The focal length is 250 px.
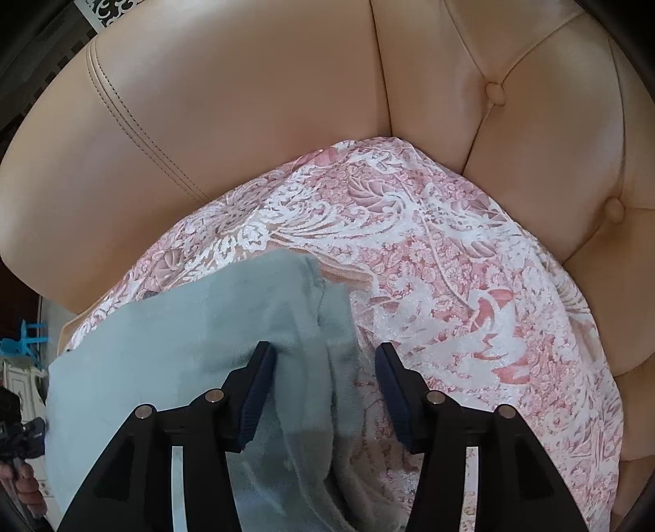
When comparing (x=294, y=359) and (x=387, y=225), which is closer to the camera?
(x=294, y=359)

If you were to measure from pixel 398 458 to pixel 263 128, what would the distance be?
0.279 meters

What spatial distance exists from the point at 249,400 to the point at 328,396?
50 mm

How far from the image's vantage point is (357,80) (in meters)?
0.196

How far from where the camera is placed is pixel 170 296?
15.8 centimetres

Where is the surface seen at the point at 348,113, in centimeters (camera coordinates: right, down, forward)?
(2.6, -18.2, 22.8)

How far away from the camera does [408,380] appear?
0.288ft

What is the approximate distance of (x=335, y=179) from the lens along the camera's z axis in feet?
0.696

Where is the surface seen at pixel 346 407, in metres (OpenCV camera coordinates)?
(0.011, 0.065, 0.118)

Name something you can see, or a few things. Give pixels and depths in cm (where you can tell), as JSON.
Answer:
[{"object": "cover", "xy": [450, 287], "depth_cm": 14.5}, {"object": "backrest cushions", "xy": [532, 123]}, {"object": "garment", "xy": [184, 348], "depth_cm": 13.8}]

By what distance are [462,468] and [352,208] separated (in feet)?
0.592

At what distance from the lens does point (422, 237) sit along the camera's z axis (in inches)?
6.59

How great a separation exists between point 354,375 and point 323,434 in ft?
0.118

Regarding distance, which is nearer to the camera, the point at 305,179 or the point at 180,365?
the point at 180,365

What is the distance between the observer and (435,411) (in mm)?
68

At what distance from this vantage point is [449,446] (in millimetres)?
52

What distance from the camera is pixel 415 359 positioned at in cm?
13.0

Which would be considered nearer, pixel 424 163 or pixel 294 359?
pixel 294 359
